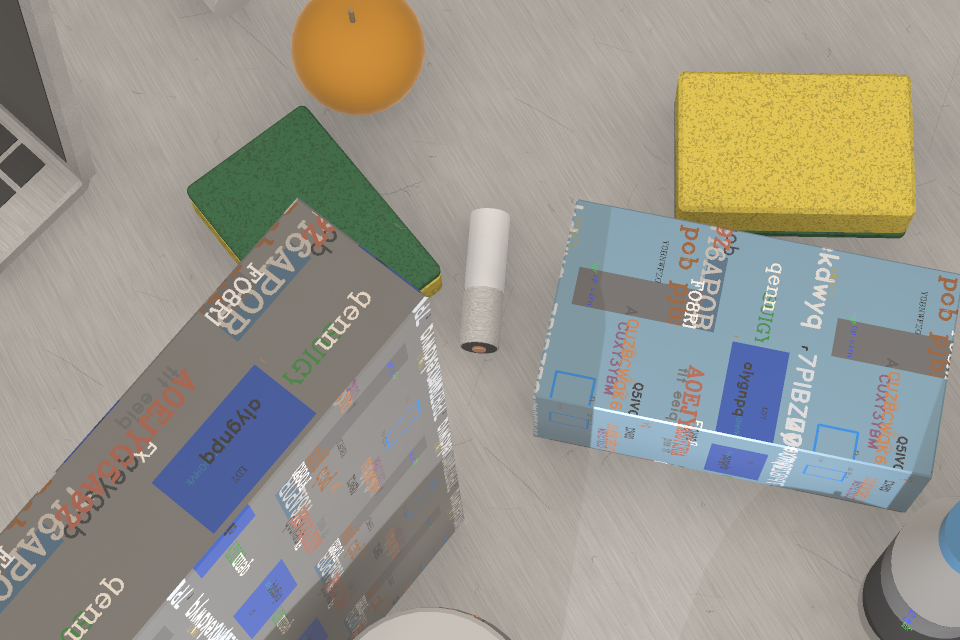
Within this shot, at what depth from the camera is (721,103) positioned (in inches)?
37.23

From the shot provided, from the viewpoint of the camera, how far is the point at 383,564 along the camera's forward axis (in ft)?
2.726

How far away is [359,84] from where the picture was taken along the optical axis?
0.940 m

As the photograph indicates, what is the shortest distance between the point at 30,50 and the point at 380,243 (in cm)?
17.8

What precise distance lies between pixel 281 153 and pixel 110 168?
89mm

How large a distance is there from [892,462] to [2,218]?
0.421 meters

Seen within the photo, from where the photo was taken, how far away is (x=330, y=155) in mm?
951

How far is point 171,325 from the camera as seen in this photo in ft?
3.132

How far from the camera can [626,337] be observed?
0.876m

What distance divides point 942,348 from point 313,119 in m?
0.304

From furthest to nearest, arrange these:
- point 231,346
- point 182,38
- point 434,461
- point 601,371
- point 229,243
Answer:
point 182,38 → point 229,243 → point 601,371 → point 434,461 → point 231,346

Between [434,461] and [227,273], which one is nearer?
[434,461]

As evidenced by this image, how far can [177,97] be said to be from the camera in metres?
0.990

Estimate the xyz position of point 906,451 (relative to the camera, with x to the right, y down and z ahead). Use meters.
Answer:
(0.177, 0.055, 0.857)

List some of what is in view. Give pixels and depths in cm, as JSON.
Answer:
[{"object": "battery", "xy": [484, 281], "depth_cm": 93.8}]

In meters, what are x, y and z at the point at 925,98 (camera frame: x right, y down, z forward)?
(0.211, -0.105, 0.979)

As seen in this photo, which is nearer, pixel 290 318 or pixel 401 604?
pixel 290 318

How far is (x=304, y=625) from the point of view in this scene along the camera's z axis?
2.552 ft
